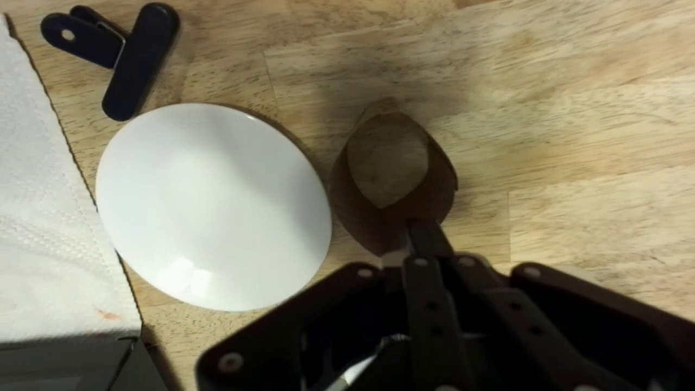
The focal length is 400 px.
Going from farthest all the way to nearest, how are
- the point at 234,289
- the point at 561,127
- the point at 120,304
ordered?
the point at 120,304 > the point at 234,289 > the point at 561,127

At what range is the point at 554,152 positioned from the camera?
0.28 metres

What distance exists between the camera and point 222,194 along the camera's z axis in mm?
294

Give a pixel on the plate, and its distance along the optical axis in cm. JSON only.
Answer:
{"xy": [211, 206], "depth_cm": 29.9}

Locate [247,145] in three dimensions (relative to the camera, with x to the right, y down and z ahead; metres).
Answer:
(-0.071, -0.037, 0.274)

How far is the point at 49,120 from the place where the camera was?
28.4 cm

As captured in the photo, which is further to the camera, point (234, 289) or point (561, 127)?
point (234, 289)

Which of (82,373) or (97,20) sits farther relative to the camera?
(82,373)

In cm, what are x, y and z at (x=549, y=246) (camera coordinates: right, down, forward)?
(15.5, 3.8, 30.9)

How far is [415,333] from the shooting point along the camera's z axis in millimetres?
88

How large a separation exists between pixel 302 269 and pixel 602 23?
0.847ft

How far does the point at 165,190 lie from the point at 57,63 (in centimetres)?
10.7

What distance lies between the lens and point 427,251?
0.14m

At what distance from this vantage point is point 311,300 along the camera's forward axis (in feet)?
0.35

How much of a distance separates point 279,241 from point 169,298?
0.13m

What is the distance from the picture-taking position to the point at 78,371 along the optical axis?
0.33 meters

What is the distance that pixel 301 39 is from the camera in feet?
0.83

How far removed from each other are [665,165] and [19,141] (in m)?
0.46
